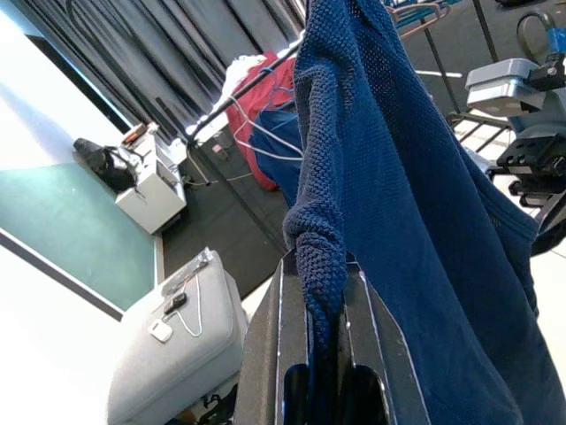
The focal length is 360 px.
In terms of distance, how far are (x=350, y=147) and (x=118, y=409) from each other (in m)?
1.34

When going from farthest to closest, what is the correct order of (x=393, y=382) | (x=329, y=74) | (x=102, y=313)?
(x=102, y=313) > (x=329, y=74) > (x=393, y=382)

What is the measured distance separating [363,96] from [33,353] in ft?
4.40

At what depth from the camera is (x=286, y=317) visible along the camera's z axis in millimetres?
71

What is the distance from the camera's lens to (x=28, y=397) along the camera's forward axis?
3.245 feet

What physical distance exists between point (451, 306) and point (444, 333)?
0.033ft

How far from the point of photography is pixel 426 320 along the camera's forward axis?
0.13 metres

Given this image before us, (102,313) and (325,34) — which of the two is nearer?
(325,34)

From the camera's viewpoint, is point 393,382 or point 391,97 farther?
point 391,97

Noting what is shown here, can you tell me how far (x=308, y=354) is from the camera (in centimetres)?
6.5

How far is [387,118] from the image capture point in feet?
0.43

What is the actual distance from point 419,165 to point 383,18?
0.05 metres

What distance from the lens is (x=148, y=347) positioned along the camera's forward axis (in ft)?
4.04

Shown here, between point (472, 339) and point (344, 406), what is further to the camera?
point (472, 339)

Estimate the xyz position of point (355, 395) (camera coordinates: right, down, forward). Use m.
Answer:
(0.013, 0.034, 0.065)

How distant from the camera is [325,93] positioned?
0.337 ft

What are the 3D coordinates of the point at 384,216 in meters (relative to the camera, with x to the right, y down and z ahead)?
(0.034, 0.002, 0.121)

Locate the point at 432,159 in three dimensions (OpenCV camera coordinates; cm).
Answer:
(5.7, -2.0, 13.7)

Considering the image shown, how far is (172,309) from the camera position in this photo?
1299 mm

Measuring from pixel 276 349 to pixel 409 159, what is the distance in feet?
0.32

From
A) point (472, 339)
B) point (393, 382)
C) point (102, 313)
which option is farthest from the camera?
point (102, 313)

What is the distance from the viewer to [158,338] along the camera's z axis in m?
1.22
